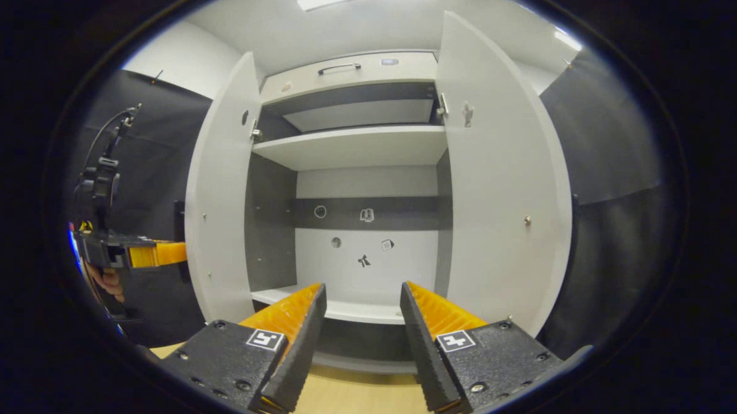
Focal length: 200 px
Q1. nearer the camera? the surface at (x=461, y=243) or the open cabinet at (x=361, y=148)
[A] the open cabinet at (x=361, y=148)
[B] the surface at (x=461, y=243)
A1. B

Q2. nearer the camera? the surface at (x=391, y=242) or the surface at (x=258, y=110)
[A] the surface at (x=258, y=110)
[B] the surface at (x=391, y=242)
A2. A

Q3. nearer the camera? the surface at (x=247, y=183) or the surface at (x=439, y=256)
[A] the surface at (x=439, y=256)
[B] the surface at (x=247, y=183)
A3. B

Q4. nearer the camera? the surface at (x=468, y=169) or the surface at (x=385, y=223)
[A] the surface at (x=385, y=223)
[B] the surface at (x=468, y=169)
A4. B

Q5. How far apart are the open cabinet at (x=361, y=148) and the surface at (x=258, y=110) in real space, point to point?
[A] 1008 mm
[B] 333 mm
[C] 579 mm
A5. B

